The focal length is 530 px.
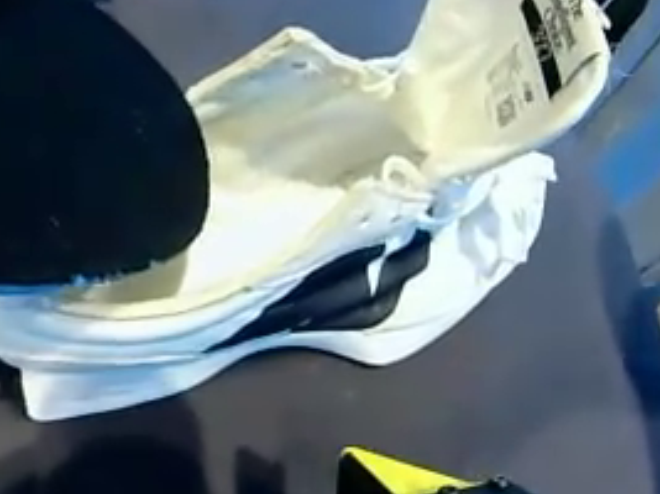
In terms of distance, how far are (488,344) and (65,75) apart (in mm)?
245

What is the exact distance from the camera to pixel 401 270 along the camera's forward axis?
20.0cm

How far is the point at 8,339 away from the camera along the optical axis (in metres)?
0.13

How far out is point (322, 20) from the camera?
0.35m

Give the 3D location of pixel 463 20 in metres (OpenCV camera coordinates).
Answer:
(0.050, -0.073, 0.161)

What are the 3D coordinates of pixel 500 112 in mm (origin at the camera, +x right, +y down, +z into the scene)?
(60, -44, 166)

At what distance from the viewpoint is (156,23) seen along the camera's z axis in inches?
11.86

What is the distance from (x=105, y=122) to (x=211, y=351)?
0.327 feet

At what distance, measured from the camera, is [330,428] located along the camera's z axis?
0.739ft

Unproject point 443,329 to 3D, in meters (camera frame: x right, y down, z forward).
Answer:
(0.058, 0.040, 0.255)

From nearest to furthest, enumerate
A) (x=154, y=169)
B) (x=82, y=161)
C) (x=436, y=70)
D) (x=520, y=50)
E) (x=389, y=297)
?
(x=82, y=161) < (x=154, y=169) < (x=520, y=50) < (x=436, y=70) < (x=389, y=297)

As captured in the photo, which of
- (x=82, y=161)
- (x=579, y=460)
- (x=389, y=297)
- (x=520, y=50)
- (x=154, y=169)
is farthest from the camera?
(x=579, y=460)

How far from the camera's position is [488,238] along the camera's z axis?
0.732 feet

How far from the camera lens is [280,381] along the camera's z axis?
0.23m

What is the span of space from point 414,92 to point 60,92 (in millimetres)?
127

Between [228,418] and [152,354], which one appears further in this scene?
[228,418]

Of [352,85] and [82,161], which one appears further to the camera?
[352,85]

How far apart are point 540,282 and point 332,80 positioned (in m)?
0.21

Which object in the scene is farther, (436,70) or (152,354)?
(436,70)

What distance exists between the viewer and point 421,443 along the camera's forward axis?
0.783ft

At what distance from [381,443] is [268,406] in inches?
2.27

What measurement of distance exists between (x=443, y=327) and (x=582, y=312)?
0.427 feet

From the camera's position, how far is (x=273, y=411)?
220mm
